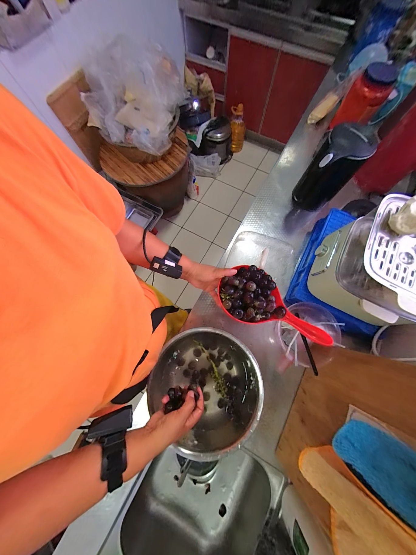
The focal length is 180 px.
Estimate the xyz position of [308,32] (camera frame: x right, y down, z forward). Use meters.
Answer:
(0.619, -1.509, 1.082)

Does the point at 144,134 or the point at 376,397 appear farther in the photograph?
the point at 144,134

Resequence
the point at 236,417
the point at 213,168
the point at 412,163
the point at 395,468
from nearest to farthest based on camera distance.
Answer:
the point at 395,468 < the point at 236,417 < the point at 412,163 < the point at 213,168

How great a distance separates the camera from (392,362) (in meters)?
0.357

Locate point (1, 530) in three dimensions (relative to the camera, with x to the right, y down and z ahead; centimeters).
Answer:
(-23.3, 28.5, 19.9)

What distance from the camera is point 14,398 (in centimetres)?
15.1

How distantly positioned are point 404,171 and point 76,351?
3.316 ft

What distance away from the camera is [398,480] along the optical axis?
25.4 centimetres

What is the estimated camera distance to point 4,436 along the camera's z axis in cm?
15.0

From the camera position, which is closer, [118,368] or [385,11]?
[118,368]

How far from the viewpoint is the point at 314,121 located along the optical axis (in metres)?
0.784

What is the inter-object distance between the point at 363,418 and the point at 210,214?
163.6 centimetres

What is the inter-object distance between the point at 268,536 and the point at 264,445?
174 mm

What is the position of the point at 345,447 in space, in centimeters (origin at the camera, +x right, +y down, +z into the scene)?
(24.5, 30.3, 31.3)

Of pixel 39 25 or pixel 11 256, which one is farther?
pixel 39 25

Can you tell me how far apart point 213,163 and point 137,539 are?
2.206 meters

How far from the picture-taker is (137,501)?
1.754 feet

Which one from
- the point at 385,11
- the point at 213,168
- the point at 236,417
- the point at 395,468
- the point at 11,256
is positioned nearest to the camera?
the point at 11,256

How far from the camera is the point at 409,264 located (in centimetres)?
33.9

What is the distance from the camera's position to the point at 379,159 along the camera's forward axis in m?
0.615

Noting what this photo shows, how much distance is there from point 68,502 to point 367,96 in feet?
4.085

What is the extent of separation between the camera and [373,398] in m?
0.359

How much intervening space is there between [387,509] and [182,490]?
2.084 ft
